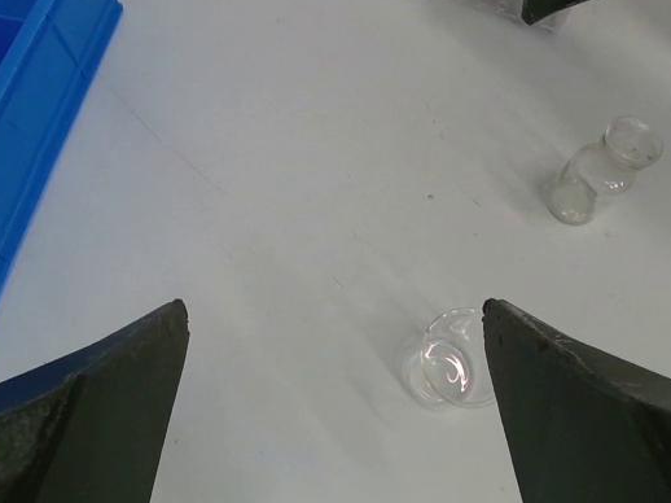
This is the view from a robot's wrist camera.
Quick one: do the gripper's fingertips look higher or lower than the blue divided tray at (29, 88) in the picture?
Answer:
lower
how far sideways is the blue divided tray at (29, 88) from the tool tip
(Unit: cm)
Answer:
left 21.5 centimeters
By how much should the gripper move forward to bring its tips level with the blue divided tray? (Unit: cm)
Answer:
23.1 centimeters
